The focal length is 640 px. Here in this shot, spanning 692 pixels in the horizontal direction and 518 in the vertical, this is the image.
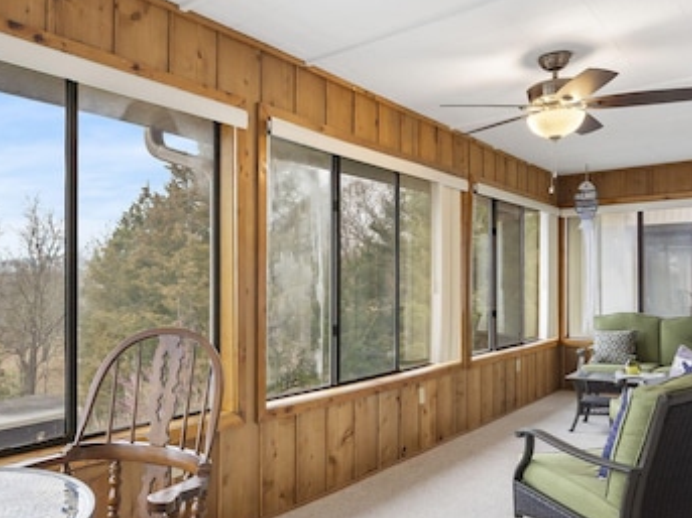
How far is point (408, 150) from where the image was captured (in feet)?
16.6

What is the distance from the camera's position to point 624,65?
420 centimetres

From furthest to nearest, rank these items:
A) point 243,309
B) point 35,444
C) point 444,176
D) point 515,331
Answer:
point 515,331 → point 444,176 → point 243,309 → point 35,444

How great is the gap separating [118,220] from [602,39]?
273 cm

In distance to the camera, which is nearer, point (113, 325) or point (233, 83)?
point (113, 325)

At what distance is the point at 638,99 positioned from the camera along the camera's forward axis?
3709 mm

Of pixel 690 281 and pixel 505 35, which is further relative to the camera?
pixel 690 281

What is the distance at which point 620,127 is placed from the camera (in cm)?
585

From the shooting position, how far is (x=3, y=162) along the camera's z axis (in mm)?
2380

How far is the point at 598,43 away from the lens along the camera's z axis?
150 inches

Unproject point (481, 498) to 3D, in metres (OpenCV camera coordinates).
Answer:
(0.78, 1.44, 3.92)

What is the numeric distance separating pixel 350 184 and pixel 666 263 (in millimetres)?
4827

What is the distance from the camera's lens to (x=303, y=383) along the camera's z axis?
13.2 feet

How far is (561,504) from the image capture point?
8.67ft

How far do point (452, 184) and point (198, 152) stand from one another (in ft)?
9.15

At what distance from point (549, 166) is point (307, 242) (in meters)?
4.33

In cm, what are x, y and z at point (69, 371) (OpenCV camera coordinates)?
(-117, 48, 254)

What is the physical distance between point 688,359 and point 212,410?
16.3 ft

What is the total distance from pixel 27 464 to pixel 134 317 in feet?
2.83

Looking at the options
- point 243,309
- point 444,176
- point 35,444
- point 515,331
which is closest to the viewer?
point 35,444

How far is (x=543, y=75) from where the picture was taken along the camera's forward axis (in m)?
4.28

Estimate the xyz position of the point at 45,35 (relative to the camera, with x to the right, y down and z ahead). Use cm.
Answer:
(-119, -89, 244)

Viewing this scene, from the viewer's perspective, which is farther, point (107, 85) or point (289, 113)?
point (289, 113)
